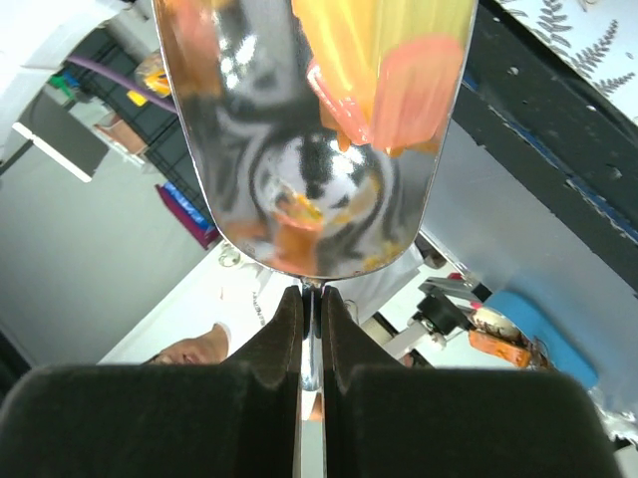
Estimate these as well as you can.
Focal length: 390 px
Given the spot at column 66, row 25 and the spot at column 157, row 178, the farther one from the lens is the spot at column 157, row 178.
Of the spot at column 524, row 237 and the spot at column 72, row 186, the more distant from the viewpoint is the spot at column 72, row 186.
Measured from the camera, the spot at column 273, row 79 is 3.2 inches away.
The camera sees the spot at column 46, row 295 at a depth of 103.1 inches.
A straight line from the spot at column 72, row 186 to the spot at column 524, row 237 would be 113.5 inches long.
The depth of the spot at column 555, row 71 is 8.8 inches.
